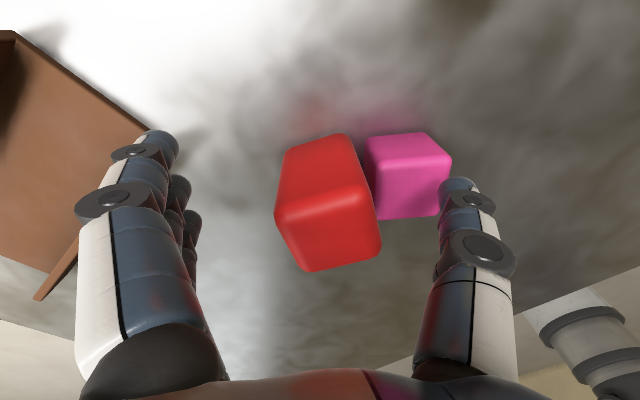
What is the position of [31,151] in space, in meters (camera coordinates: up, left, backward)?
(0.036, 0.213, -0.184)

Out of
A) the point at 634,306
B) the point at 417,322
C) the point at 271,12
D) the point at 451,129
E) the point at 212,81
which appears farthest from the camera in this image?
the point at 634,306

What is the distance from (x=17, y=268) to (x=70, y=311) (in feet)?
0.27

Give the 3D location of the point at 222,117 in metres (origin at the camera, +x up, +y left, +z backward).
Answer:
(0.061, 0.072, -0.184)

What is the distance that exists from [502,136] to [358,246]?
6.32 inches

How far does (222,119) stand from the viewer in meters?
0.18

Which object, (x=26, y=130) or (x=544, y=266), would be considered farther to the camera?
(x=544, y=266)

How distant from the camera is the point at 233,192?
222 mm

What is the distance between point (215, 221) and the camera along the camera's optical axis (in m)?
0.24

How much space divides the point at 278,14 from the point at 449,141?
15.4 centimetres

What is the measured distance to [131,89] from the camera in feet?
0.56

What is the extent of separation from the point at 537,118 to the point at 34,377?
12.820 feet

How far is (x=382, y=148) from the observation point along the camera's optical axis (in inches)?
6.81

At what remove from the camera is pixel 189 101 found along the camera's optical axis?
0.18 m

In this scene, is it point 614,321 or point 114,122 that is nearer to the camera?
point 114,122

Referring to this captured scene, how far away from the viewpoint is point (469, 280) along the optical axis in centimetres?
7.5

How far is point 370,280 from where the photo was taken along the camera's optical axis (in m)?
0.30

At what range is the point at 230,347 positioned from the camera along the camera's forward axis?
386 mm

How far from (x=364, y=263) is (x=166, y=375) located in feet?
0.87

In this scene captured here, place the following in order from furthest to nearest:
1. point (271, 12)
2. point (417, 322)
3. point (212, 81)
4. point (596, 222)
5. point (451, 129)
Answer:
point (417, 322) → point (596, 222) → point (451, 129) → point (212, 81) → point (271, 12)

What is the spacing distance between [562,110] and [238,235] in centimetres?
29.5

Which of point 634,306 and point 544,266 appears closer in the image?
point 544,266

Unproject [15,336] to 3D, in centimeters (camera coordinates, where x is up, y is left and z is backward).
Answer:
(-103.6, 231.2, -189.1)
